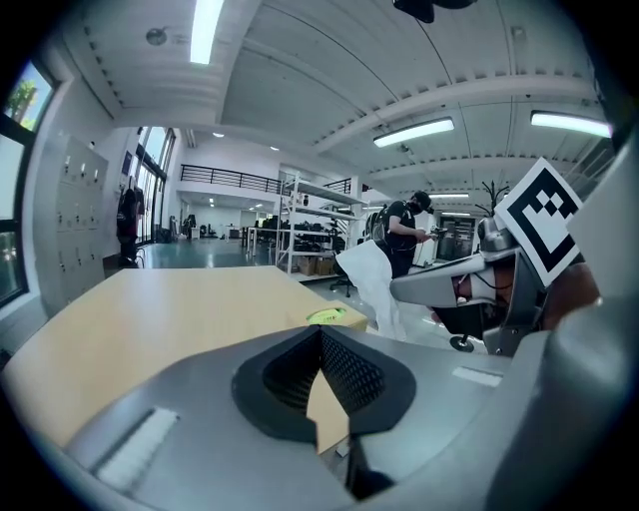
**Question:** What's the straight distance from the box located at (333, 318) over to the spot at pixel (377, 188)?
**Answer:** About 473.4 cm.

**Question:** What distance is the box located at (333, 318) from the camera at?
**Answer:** About 29.5 cm.

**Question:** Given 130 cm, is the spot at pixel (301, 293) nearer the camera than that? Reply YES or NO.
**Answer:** YES.

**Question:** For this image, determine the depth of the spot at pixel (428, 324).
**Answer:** About 157.2 cm.

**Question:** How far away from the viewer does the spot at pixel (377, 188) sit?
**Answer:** About 417.0 cm.

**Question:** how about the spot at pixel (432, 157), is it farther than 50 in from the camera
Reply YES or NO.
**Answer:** YES.

